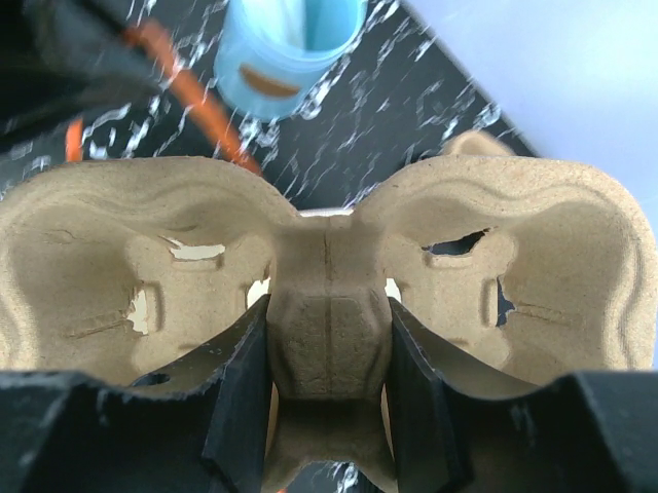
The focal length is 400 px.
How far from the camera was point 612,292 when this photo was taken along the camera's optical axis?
0.12m

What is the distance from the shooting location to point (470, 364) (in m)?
0.08

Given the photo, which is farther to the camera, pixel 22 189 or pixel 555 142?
pixel 555 142

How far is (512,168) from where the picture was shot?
113 millimetres

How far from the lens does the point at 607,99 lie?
1.531ft

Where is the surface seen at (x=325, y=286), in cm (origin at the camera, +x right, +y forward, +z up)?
(-0.2, 11.3, -1.0)

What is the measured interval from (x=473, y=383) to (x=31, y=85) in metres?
0.13

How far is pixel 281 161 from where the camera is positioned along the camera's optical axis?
462 millimetres

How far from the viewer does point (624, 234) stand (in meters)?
0.12

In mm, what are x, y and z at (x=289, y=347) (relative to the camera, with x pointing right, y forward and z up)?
(-12, 111, -27)

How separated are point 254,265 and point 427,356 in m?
0.08

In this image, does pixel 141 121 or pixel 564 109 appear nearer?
pixel 141 121

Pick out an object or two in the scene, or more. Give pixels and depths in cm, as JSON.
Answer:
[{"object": "cup carrier", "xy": [494, 267], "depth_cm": 15.6}]

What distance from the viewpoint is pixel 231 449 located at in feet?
0.25

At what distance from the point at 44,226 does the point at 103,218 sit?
16 mm

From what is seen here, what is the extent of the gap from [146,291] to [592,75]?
521 millimetres

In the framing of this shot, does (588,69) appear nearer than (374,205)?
No

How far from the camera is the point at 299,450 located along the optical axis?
112 millimetres
